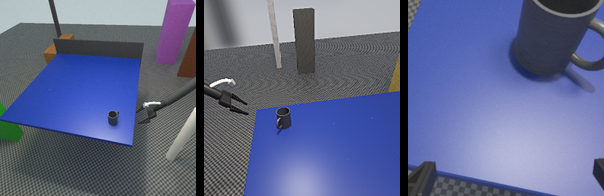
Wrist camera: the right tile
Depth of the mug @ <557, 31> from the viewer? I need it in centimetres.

About 23.1 cm.

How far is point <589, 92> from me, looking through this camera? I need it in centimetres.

About 29.0 cm.

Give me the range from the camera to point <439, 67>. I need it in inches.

About 11.3 in.

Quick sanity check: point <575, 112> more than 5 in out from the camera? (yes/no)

Yes.

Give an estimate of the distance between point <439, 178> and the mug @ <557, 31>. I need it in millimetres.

About 912 mm.

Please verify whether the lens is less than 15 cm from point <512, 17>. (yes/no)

No.

